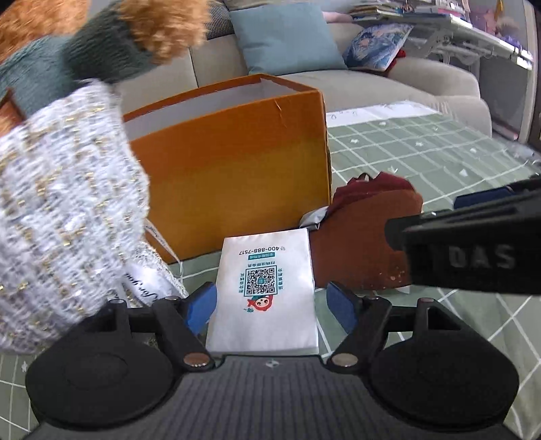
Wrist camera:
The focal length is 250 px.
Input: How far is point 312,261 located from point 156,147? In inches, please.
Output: ~5.5 in
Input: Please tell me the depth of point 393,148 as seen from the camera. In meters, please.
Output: ~0.324 m
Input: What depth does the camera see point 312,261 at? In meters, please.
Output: ~0.190 m
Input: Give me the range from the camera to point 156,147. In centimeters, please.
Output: ~15.0 cm
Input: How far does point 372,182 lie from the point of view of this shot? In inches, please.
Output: ~8.3 in
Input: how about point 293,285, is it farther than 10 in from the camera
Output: No
